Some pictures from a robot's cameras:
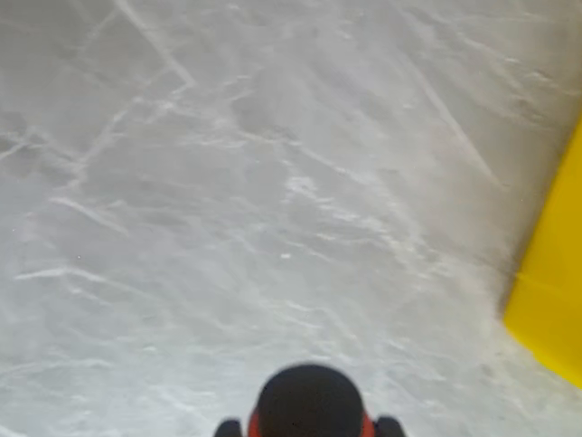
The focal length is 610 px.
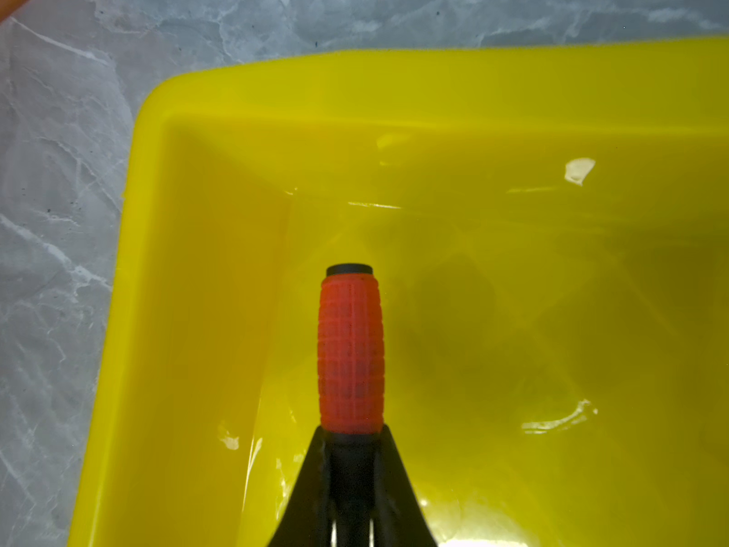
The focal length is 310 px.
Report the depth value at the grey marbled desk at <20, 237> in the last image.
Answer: It's about 202 millimetres away.
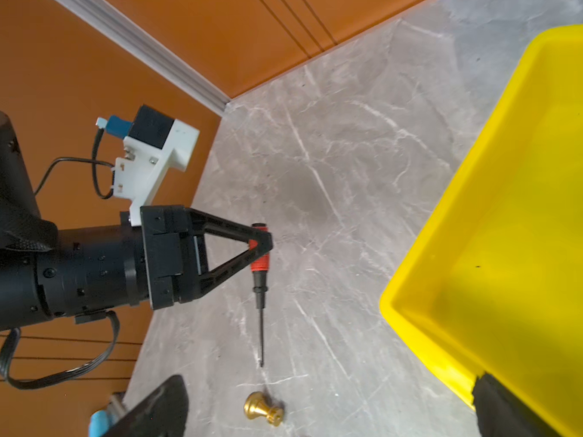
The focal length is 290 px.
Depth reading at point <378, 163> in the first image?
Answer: The depth is 223 millimetres.
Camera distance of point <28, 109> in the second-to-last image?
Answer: 206 millimetres from the camera.
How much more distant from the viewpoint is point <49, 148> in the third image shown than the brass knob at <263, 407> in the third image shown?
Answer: Point <49, 148> in the third image shown is farther by 304 millimetres.
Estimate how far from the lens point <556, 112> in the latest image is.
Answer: It's 231 millimetres away.
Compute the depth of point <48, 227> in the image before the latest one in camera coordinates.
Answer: Maybe 195 millimetres.
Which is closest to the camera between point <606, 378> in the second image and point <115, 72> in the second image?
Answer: Point <606, 378> in the second image is nearer.
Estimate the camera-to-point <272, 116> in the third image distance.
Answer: Maybe 616 millimetres.
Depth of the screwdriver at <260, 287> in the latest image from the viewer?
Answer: 276 millimetres or so.
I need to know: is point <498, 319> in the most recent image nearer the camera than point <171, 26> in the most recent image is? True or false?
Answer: true
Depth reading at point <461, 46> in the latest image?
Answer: About 335 millimetres.
